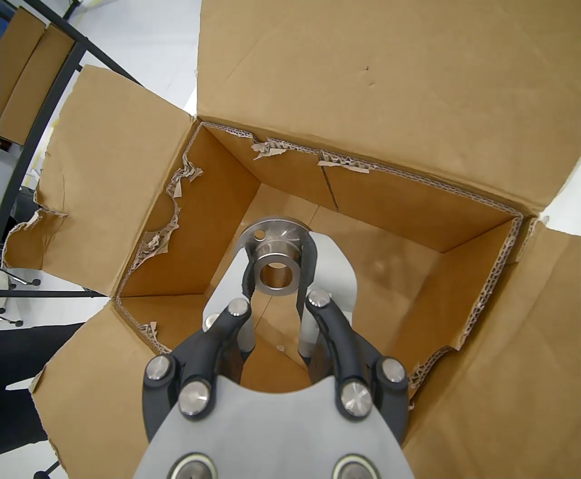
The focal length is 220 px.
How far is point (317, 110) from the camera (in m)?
0.176
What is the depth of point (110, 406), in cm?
17.5
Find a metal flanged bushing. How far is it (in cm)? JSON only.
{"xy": [273, 241], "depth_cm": 12.9}
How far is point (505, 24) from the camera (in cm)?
10.2
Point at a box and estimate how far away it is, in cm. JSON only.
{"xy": [406, 135], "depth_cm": 14.7}
